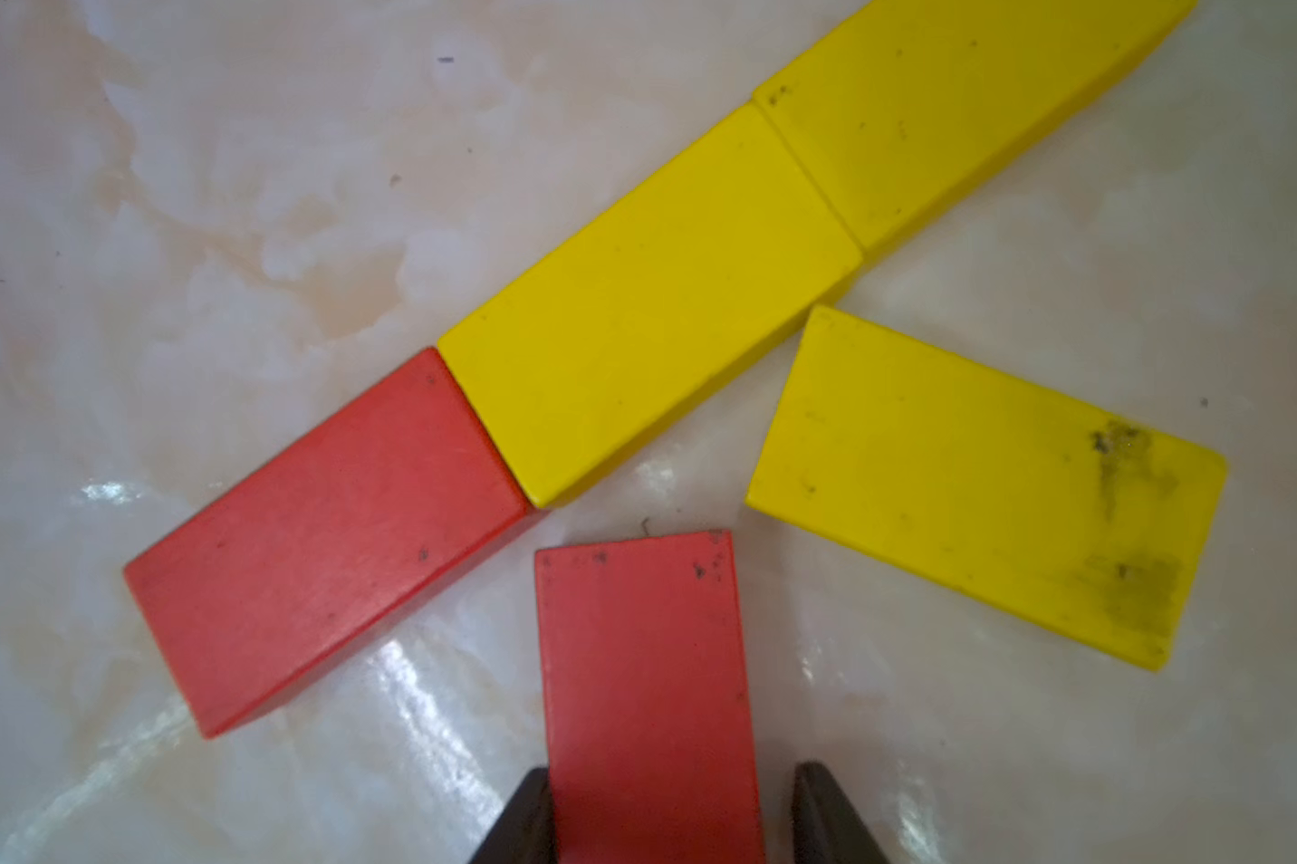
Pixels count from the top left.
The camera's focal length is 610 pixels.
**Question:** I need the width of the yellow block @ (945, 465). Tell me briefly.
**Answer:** Around 3.1cm, I'd say.

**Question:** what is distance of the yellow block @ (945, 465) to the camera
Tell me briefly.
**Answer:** Depth: 9.3cm.

